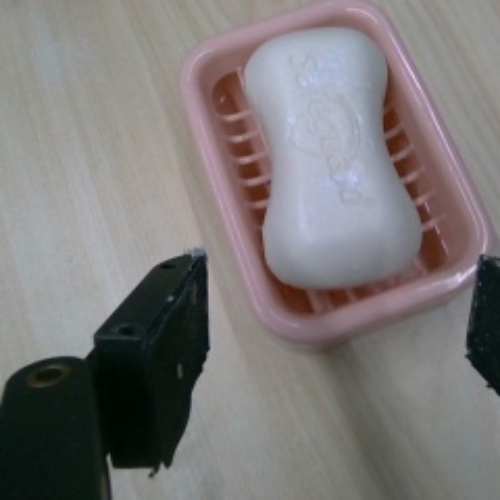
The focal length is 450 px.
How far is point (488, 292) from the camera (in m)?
0.094
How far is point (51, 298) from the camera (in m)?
0.183
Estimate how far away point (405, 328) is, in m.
0.176
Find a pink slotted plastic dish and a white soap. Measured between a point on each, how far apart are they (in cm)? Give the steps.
Pink slotted plastic dish: at (213, 71), depth: about 17.1 cm
White soap: at (334, 157), depth: about 14.3 cm
Offset in the image plane: about 5.8 cm
Depth offset = 17.1 - 14.3 = 2.8 cm
Total distance = sqrt(offset in the image plane^2 + depth offset^2) = sqrt(5.8^2 + 2.8^2) = 6.4 cm
